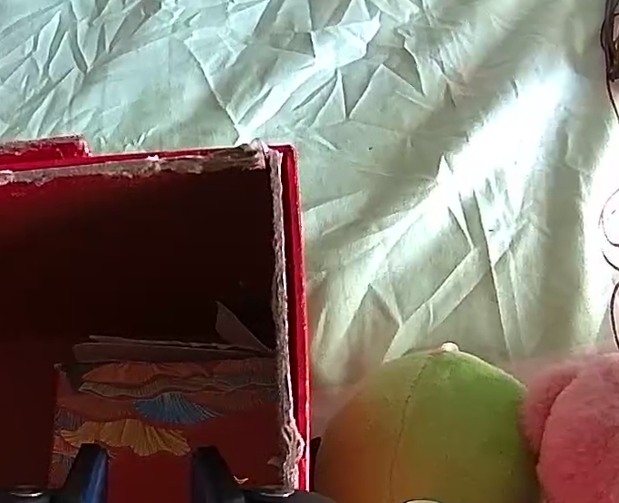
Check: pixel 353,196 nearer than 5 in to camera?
no

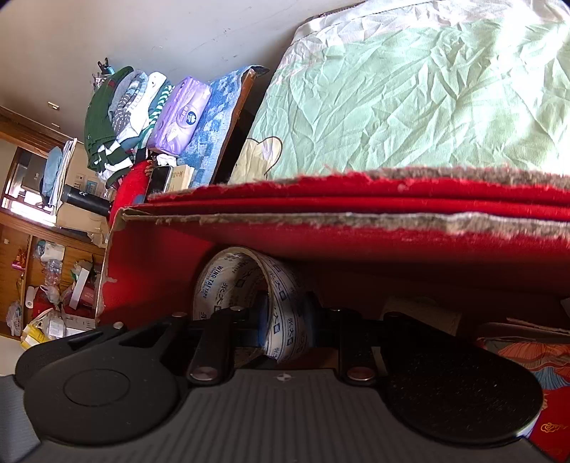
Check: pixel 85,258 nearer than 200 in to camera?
yes

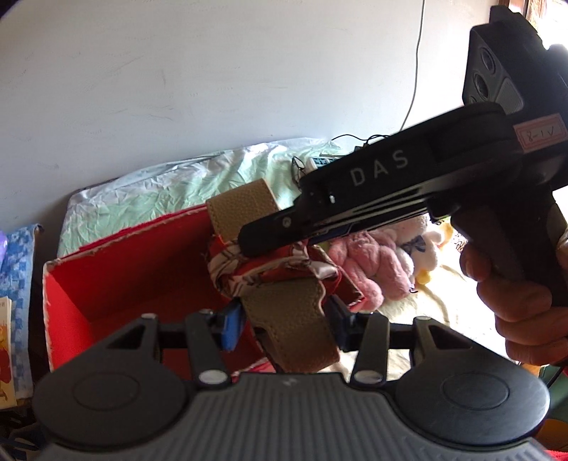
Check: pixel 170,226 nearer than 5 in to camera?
no

